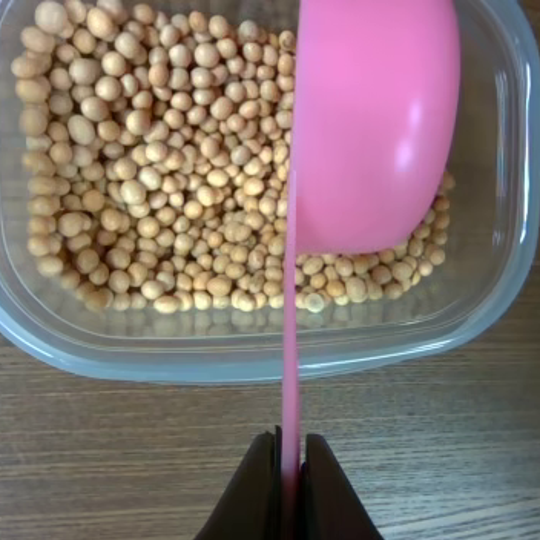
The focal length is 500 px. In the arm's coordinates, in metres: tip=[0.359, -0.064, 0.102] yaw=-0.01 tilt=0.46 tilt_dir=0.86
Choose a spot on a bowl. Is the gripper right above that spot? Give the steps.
Bowl: pixel (140, 345)
Spot straight below the gripper: (241, 387)
Offset right in the image ≈ -0.026 m
Offset up in the image ≈ 0.013 m
Image right, in the arm's axes = (cos(yaw), sin(yaw)) = (cos(-0.01), sin(-0.01)) = (1.000, -0.010)
Image up, in the arm's axes = (-sin(yaw), cos(yaw)) = (0.010, 1.000)
Move = offset right * image right + offset up * image up = -0.026 * (1.000, -0.010) + 0.013 * (0.010, 1.000) = (-0.026, 0.013) m
Target = tip + move = (0.359, -0.064) + (-0.026, 0.013) = (0.333, -0.051) m
Distance to move = sqrt((-0.026)^2 + 0.013^2) = 0.029 m
Lined up (within 0.02 m)? 0.029 >= 0.02, so no
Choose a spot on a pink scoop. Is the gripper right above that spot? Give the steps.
Pink scoop: pixel (379, 45)
Spot straight below the gripper: (241, 387)
Offset right in the image ≈ 0.022 m
Offset up in the image ≈ 0.083 m
Image right, in the arm's axes = (cos(yaw), sin(yaw)) = (cos(-0.01), sin(-0.01)) = (1.000, -0.010)
Image up, in the arm's axes = (-sin(yaw), cos(yaw)) = (0.010, 1.000)
Move = offset right * image right + offset up * image up = 0.022 * (1.000, -0.010) + 0.083 * (0.010, 1.000) = (0.023, 0.083) m
Target = tip + move = (0.359, -0.064) + (0.023, 0.083) = (0.382, 0.019) m
Distance to move = sqrt(0.023^2 + 0.083^2) = 0.086 m
Lined up (within 0.02 m)? 0.086 >= 0.02, so no
